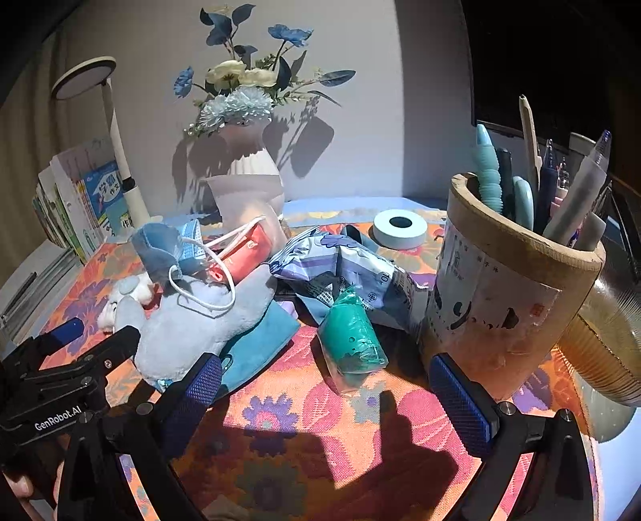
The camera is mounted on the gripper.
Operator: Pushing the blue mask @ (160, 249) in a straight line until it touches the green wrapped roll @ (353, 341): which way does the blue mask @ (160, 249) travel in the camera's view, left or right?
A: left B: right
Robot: B: right
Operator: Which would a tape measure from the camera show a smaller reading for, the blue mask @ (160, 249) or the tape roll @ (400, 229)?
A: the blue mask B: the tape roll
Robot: A: the blue mask
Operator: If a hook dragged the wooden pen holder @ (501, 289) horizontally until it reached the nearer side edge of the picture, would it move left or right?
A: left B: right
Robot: B: right
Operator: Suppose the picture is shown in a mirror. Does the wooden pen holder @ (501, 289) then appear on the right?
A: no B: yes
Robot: A: no
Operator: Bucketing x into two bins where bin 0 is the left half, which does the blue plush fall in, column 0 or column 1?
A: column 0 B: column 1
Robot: A: column 0
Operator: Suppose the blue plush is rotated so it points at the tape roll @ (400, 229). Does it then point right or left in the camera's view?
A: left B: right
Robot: B: right
